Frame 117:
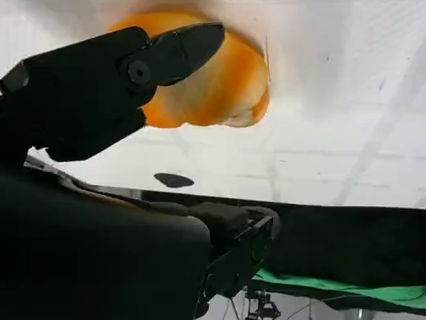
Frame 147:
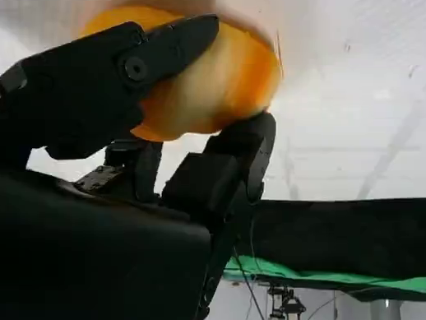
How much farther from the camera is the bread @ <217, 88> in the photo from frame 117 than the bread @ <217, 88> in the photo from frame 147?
1.2 inches.
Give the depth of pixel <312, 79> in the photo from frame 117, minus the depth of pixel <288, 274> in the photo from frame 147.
-21.7 inches.
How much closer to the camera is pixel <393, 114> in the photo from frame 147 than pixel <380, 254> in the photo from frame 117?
19.7 inches.
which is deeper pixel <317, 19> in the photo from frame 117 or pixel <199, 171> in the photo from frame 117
Pixel <199, 171> in the photo from frame 117.
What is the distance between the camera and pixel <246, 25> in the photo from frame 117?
6.2 inches.
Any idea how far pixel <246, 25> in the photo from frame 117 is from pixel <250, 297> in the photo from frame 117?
48.8 inches.
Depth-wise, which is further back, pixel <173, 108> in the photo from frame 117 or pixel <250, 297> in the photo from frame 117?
Pixel <250, 297> in the photo from frame 117.
